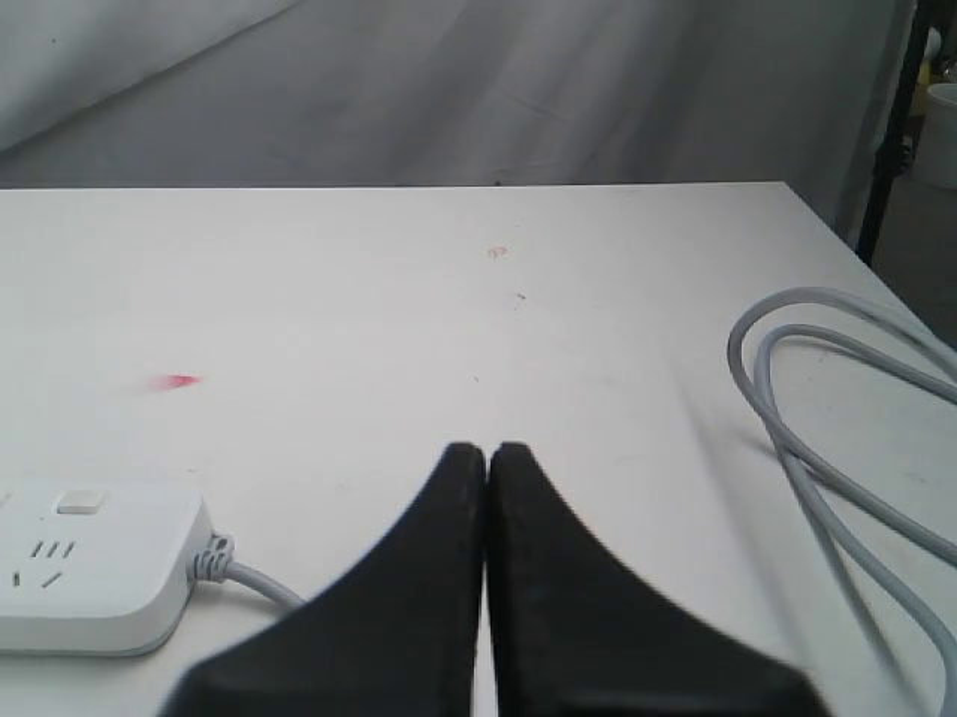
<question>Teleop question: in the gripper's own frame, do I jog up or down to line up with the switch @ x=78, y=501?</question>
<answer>It's down.</answer>
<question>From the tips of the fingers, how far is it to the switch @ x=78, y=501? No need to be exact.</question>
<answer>26 centimeters in a straight line.</answer>
